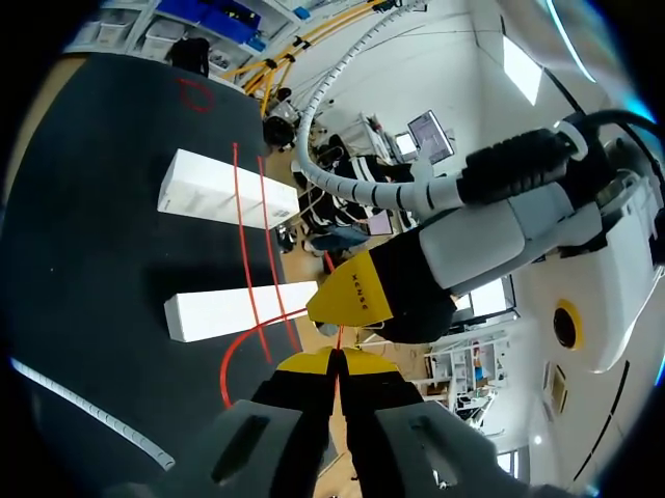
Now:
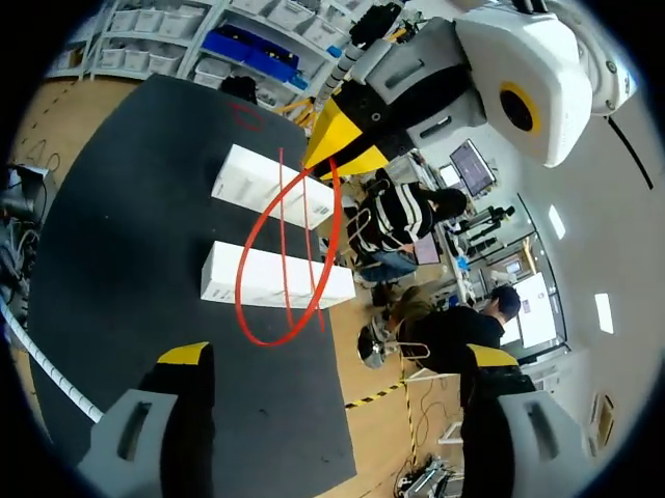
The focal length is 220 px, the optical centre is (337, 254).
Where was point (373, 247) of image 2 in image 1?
[326, 221]
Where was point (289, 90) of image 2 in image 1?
[245, 52]
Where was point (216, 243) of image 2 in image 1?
[178, 292]
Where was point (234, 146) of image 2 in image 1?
[180, 151]
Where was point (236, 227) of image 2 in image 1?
[190, 245]
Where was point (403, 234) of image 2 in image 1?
[358, 210]
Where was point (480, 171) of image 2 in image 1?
[438, 143]
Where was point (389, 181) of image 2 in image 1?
[343, 148]
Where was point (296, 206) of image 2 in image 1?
[255, 212]
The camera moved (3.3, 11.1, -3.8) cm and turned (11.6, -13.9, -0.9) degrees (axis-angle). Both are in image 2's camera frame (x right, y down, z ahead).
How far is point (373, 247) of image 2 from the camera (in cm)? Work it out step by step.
In image 1: (326, 221)
Lens distortion: small
Corrected for the turn = (326, 221) rotated by (-11.6, 13.9, 0.9) degrees = (380, 266)
Shift in y = 266 − 247 = 19 px
Pixels from centre = 266 − 254 = 12 px
Depth = (focal length × move down − pixels from centre × move ahead) / shift = (220 × 11.1 − 12 × (-3.8)) / 19 = (2442 − (-45.6)) / 19 = 2487.6 / 19 = 130.9 cm
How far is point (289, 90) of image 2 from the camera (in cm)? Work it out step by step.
In image 1: (245, 52)
Lens distortion: too large to triangulate
Depth ≈ 175.9 cm
